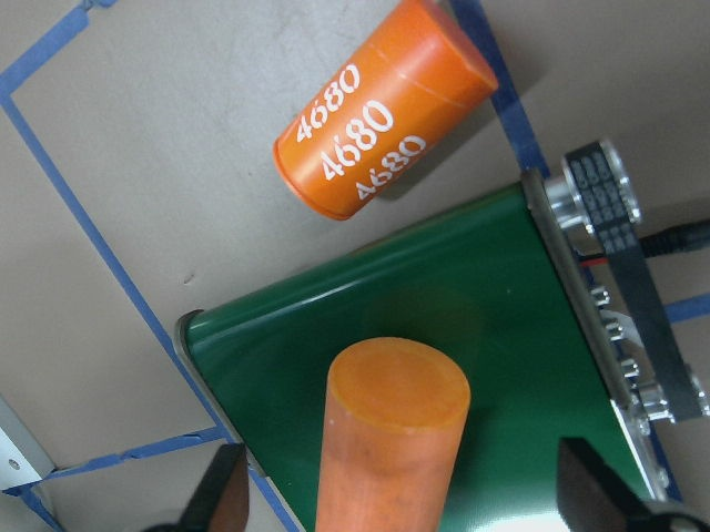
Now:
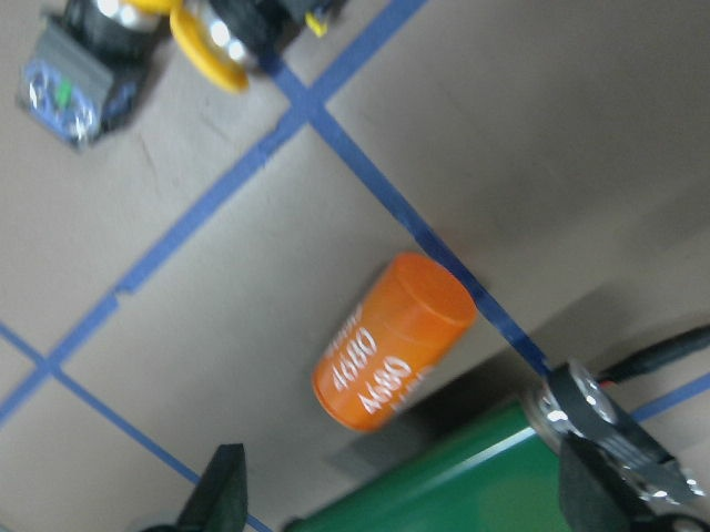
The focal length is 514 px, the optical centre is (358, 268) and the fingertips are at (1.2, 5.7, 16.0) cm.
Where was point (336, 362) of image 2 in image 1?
[307, 112]
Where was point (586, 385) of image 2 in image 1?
[621, 166]
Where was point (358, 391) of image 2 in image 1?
[323, 147]
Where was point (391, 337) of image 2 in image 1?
[383, 70]
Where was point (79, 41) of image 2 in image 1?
out of view
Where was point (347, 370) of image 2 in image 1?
[317, 117]
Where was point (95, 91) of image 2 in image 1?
out of view
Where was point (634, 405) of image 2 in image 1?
[664, 294]
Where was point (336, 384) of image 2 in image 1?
[299, 136]
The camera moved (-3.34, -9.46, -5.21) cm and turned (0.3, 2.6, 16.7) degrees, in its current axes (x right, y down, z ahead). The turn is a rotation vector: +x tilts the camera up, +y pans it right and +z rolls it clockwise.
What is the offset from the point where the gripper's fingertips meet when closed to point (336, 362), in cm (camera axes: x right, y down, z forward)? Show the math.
Match in image 1: (307, 112)
Lens distortion: small
With the camera's turn undone = (307, 112) rotated by (-0.3, -2.6, -16.7) degrees = (241, 138)
Disparity in y = 138 - 362 = -224 px
Pixels from centre = 138 - 268 = -130 px
Depth = (focal length * move down - pixels from centre * move ahead) / disparity = (514 * (-9.46) - (-130) * (-5.21)) / (-224) = (-4862.44 - 677.3) / (-224) = -5539.74 / (-224) = 24.7 cm
Right of the camera = (x - centre x) * depth / focal length = (336 - 358) * 24.7 / 514 = -1.1 cm
Down from the camera = (y - centre y) * depth / focal length = (362 - 268) * 24.7 / 514 = 4.5 cm
From the fingertips = (right, down, depth) - fingertips = (-1.1, 4.5, 24.7) - (1.2, 5.7, 16.0) = (-2.3, -1.2, 8.7) cm
Would closing now pinch that exact spot? no
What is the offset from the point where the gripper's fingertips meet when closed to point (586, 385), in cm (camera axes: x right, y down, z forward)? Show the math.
Match in image 1: (621, 166)
Lens distortion: small
With the camera's turn undone = (621, 166) rotated by (-0.3, -2.6, -16.7) degrees = (553, 104)
Disparity in y = 104 - 385 = -281 px
Pixels from centre = 104 - 268 = -164 px
Depth = (focal length * move down - pixels from centre * move ahead) / disparity = (514 * (-9.46) - (-164) * (-5.21)) / (-281) = (-4862.44 - 854.44) / (-281) = -5716.88 / (-281) = 20.3 cm
Right of the camera = (x - centre x) * depth / focal length = (586 - 358) * 20.3 / 514 = 9.0 cm
Down from the camera = (y - centre y) * depth / focal length = (385 - 268) * 20.3 / 514 = 4.6 cm
From the fingertips = (right, down, depth) - fingertips = (9.0, 4.6, 20.3) - (1.2, 5.7, 16.0) = (7.8, -1.1, 4.3) cm
Would closing now pinch that exact spot? no
